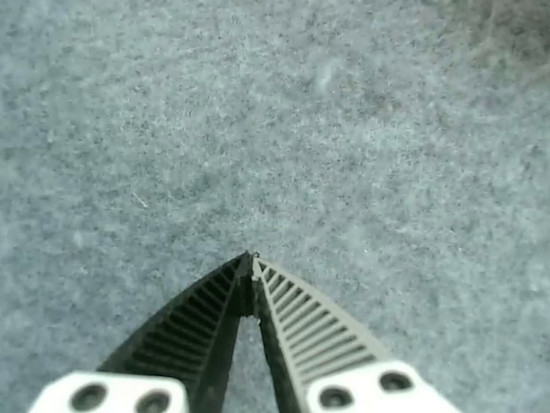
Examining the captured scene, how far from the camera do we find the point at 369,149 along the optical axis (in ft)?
0.476

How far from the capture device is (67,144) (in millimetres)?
139

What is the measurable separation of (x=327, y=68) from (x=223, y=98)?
4.1 cm

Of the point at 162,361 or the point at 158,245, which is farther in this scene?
the point at 158,245

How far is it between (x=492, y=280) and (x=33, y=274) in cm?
16.2

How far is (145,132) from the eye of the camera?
0.462 ft

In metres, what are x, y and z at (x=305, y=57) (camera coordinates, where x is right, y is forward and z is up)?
(0.012, 0.147, 0.057)

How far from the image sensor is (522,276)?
143mm

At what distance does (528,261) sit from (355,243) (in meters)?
0.065

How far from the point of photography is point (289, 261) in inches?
5.47

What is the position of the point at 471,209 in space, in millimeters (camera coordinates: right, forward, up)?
(73, 145, -1)

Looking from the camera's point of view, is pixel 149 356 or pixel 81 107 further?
pixel 81 107

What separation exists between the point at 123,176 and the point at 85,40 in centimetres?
5.3

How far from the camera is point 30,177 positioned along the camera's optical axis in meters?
0.137

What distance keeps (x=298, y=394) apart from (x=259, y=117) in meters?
0.098

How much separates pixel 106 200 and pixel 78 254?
0.067ft

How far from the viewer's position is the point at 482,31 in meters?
0.153

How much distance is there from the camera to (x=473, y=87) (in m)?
0.150

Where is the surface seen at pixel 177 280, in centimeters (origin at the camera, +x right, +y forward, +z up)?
(-3.4, 13.6, -2.6)

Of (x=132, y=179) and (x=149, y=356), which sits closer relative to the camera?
(x=149, y=356)

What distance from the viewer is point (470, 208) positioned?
0.145 m
